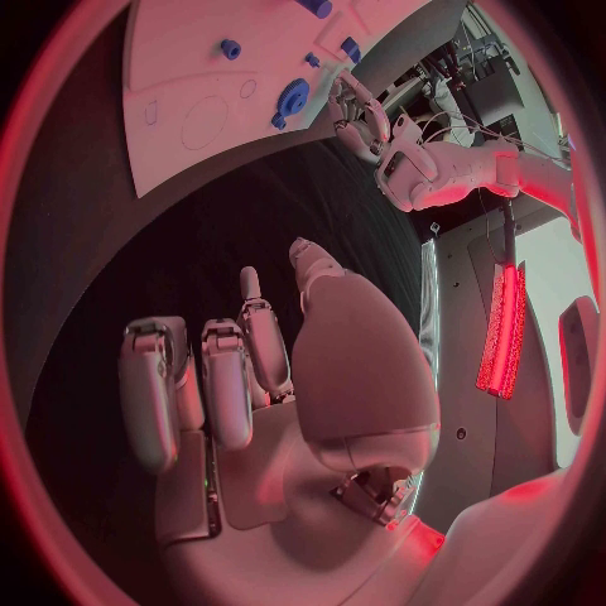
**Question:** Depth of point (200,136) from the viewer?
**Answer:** Around 15.1 cm.

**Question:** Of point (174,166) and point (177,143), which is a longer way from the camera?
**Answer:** I'd go with point (174,166).

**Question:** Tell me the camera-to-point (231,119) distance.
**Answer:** Estimated at 16.6 cm.

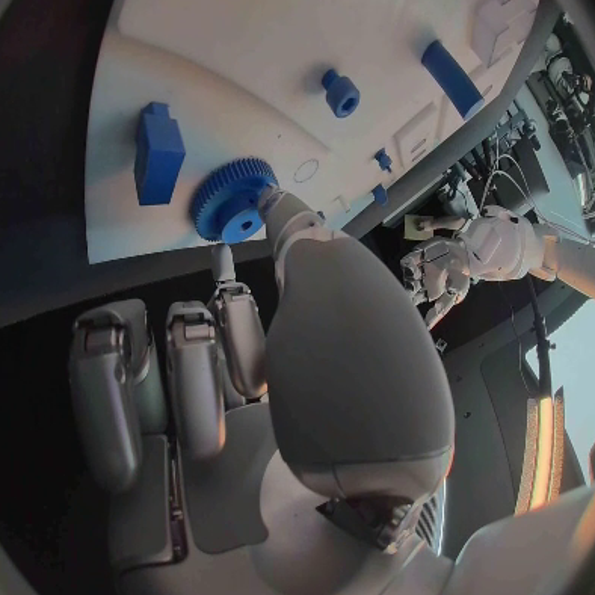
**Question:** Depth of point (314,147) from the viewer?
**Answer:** Around 13.0 cm.

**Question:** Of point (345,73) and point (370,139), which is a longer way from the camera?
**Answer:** I'd go with point (370,139).

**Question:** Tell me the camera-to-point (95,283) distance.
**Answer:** Estimated at 11.8 cm.

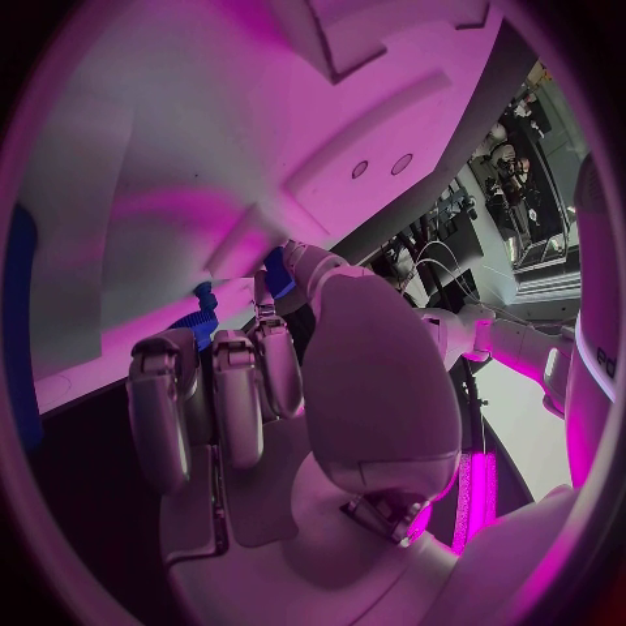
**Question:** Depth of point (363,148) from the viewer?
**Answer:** Around 7.8 cm.

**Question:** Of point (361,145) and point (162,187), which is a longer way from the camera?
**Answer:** I'd go with point (361,145).

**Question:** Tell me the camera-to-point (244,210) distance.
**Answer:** Estimated at 8.4 cm.

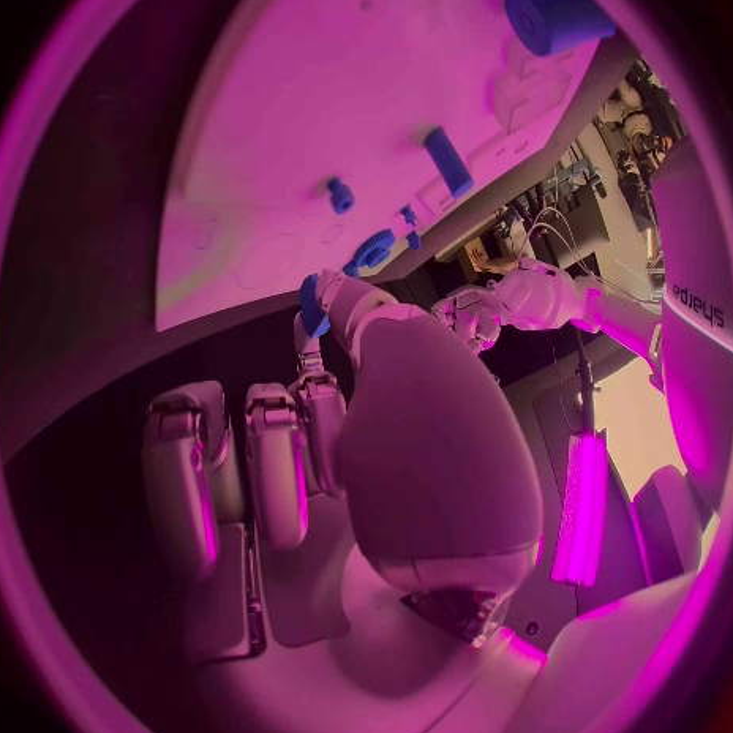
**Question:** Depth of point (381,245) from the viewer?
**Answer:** Around 25.5 cm.

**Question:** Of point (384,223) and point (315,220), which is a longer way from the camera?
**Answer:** I'd go with point (384,223).

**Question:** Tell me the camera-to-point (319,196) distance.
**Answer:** Estimated at 11.3 cm.

